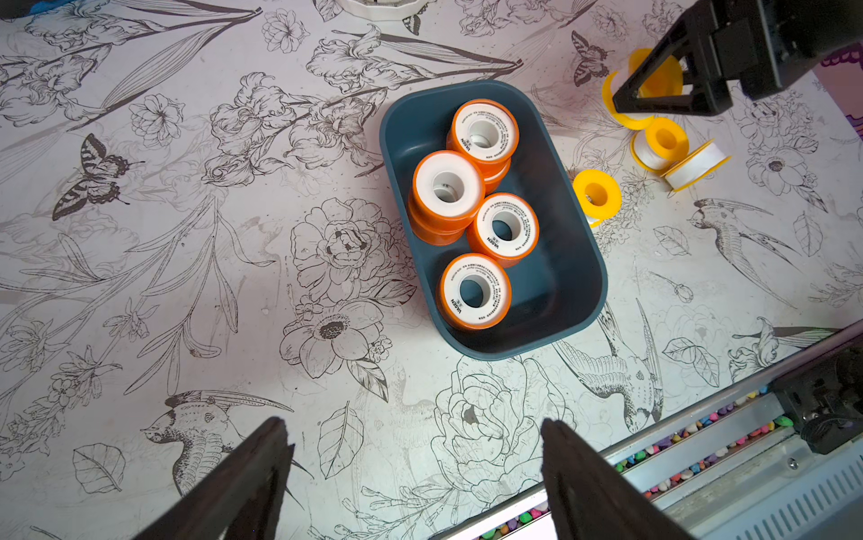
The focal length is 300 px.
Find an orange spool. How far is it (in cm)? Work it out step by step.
Location: (483, 130)
Opposite edges: (455, 113), (512, 154)
Size in pixels = sqrt((512 - 455)**2 + (154 - 113)**2) = 70 px
True size ~ 7.0 cm
Depth = focal length * true size / size in pixels = 300 * 7.0 / 70 = 30.0 cm
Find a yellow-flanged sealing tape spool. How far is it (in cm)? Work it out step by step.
Location: (598, 190)
Opposite edges: (588, 170), (610, 218)
Size in pixels = sqrt((610 - 588)**2 + (218 - 170)**2) = 53 px
True size ~ 5.6 cm
Depth = focal length * true size / size in pixels = 300 * 5.6 / 53 = 31.7 cm
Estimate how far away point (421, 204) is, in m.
0.28
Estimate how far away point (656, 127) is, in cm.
36.8
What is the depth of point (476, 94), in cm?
31.5
